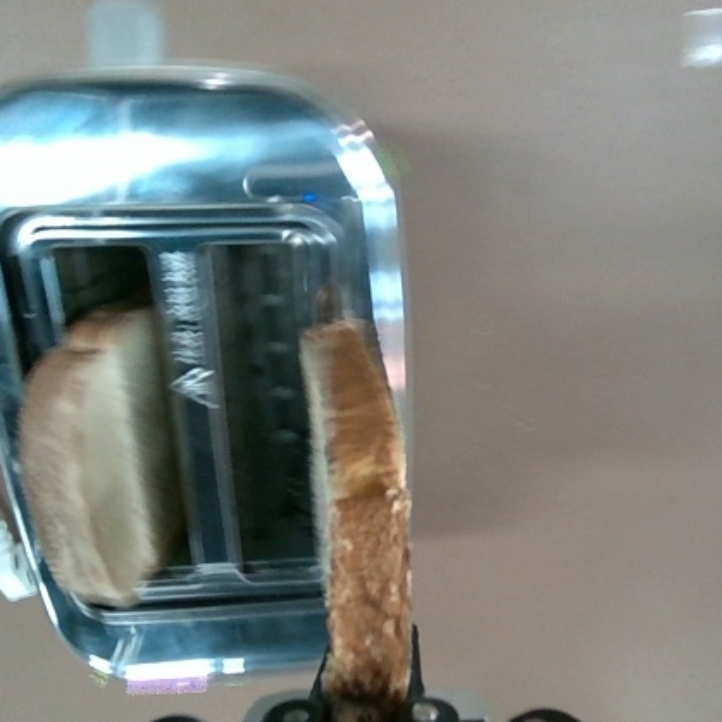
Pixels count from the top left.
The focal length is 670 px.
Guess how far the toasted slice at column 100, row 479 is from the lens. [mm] Approx. 227 mm
